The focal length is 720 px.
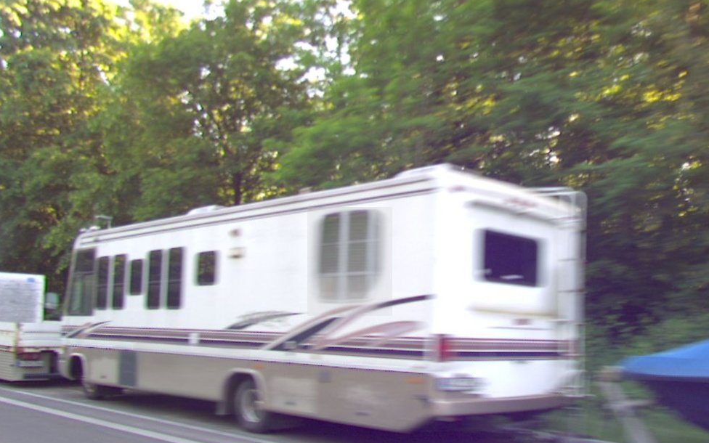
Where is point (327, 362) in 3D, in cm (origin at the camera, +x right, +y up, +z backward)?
(-32, -163, -866)

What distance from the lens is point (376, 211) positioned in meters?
8.33

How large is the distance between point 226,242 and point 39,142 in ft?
111

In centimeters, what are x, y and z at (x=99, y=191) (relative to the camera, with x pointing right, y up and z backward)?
(-1020, 108, -3174)

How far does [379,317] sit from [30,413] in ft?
24.2

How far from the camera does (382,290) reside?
26.4 feet

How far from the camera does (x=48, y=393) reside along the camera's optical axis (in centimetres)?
1655

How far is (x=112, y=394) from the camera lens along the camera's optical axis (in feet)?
46.3

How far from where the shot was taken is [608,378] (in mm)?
7036

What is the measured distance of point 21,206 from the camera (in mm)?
37106

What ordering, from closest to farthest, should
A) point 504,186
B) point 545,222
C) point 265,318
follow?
point 504,186 < point 545,222 < point 265,318

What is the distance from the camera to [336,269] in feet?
29.1

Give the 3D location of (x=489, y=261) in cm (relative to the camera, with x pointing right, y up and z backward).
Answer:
(154, -44, -816)

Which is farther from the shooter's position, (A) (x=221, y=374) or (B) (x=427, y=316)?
(A) (x=221, y=374)

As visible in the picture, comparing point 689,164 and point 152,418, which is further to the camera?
point 689,164

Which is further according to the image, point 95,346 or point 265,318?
point 95,346

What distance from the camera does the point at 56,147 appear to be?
39.8 m

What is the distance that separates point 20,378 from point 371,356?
11729 mm

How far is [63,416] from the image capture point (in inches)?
480

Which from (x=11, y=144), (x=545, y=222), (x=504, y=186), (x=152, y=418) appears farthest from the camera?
(x=11, y=144)

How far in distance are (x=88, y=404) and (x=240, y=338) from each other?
533 cm

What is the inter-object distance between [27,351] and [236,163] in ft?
45.2

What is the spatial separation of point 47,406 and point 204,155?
45.5 ft
